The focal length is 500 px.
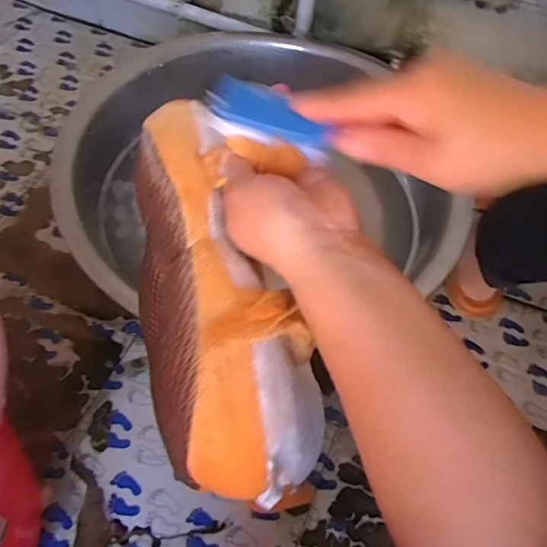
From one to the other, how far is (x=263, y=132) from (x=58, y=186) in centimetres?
44.1

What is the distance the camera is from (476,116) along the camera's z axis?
25.7 centimetres

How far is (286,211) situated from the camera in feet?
0.891

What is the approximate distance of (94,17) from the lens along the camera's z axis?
110.9 centimetres

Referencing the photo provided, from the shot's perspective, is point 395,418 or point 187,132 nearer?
point 395,418

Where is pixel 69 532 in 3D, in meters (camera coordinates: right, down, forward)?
(-0.231, 0.294, 0.563)

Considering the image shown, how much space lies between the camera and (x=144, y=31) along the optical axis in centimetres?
108.8

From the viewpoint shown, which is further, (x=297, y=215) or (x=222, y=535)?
(x=222, y=535)

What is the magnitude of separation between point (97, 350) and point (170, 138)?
1.469 ft

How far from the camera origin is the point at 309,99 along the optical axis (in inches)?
11.65

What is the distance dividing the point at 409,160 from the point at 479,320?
559 millimetres

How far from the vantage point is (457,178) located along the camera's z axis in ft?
0.879

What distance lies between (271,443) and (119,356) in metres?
0.467

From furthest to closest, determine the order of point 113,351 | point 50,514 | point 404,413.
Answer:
1. point 113,351
2. point 50,514
3. point 404,413

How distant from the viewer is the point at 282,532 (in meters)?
0.578

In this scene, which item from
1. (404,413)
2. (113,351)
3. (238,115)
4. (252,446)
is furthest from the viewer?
(113,351)

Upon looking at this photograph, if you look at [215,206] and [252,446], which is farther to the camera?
[215,206]

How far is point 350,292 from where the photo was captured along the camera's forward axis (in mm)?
254

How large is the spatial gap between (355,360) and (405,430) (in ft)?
0.132

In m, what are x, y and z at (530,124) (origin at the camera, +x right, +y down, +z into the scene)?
(0.131, -0.076, 0.253)

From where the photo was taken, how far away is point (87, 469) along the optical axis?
60.5cm

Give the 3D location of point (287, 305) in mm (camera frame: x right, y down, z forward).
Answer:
(9, 19, 303)

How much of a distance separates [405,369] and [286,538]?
431 mm
